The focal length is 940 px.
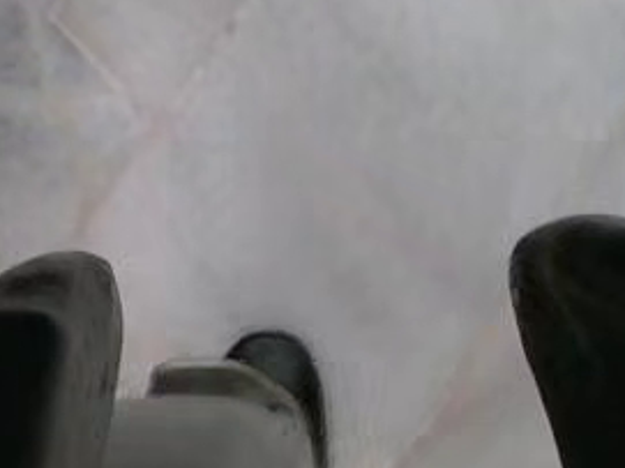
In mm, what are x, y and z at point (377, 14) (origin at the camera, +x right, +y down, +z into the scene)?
(40, -143, 629)

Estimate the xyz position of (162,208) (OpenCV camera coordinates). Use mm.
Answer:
(-102, -17, 633)

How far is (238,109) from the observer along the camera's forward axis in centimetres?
63.1

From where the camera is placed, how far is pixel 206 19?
63.0 centimetres

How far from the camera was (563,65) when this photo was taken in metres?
0.631

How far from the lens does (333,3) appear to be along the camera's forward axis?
629 millimetres

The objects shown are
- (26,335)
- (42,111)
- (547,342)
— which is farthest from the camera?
(42,111)

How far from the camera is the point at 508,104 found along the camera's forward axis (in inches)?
24.85

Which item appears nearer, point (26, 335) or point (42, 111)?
point (26, 335)

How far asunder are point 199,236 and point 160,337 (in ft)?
0.244

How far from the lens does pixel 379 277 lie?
0.634m

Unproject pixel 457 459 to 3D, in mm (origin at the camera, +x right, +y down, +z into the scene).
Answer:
(93, 148, 635)

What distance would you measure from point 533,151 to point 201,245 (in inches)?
8.79

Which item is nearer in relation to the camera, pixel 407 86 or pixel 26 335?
pixel 26 335

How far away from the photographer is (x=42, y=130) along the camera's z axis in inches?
24.84

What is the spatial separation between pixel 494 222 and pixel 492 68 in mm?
100

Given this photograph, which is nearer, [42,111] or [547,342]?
[547,342]

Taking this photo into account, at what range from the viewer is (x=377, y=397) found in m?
0.635

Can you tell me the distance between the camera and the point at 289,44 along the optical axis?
2.067ft

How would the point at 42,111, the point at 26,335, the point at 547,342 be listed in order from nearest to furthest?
the point at 26,335
the point at 547,342
the point at 42,111

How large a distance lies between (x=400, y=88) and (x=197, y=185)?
148mm

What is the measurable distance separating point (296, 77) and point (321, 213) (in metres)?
0.092

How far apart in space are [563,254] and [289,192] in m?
0.538
